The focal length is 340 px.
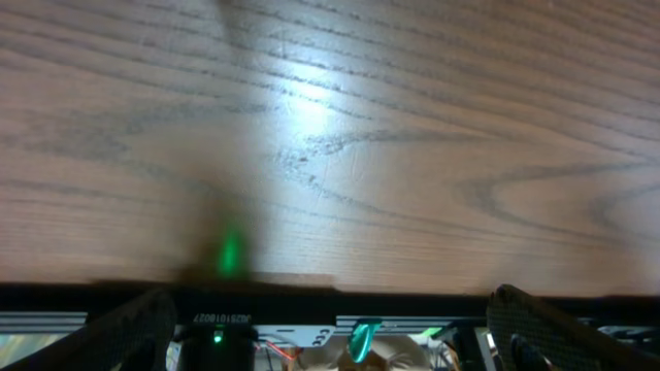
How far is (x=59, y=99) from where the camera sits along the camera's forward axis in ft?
0.432

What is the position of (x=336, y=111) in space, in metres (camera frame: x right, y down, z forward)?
(0.002, -0.032, 0.147)

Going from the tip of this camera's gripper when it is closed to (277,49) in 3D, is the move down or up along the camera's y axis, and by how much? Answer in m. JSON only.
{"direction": "up", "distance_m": 0.084}

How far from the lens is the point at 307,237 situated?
0.230m

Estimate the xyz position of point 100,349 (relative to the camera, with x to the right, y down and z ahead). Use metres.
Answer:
(-0.046, 0.032, 0.066)

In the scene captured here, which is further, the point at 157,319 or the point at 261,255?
the point at 261,255

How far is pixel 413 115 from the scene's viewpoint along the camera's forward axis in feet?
0.498

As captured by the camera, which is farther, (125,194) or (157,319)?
(125,194)

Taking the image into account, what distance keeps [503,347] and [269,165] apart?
125 mm

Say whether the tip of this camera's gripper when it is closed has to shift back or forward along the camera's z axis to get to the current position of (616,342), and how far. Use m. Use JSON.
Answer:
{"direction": "back", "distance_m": 0.033}

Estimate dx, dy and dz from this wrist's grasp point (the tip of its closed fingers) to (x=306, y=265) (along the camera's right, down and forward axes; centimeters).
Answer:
(-1.9, 2.9, 16.7)

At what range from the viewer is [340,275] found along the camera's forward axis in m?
0.283

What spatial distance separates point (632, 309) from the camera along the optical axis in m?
0.392

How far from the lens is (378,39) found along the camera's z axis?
12.2 centimetres

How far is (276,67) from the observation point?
128mm

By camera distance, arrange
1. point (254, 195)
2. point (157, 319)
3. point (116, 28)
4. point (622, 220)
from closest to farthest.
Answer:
point (157, 319)
point (116, 28)
point (254, 195)
point (622, 220)

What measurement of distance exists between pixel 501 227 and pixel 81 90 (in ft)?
0.827

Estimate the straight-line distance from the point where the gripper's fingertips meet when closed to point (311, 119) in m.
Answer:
0.084

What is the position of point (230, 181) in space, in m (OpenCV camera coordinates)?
(-0.054, -0.002, 0.179)

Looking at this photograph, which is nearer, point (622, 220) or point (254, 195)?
point (254, 195)

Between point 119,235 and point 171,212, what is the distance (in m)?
0.046

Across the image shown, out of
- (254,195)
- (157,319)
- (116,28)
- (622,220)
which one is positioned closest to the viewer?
(157,319)

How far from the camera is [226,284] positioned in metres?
0.281

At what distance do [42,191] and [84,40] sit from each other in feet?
0.337

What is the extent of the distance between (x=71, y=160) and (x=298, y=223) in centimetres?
12.3

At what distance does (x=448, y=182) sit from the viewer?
0.632ft

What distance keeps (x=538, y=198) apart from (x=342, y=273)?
154 mm
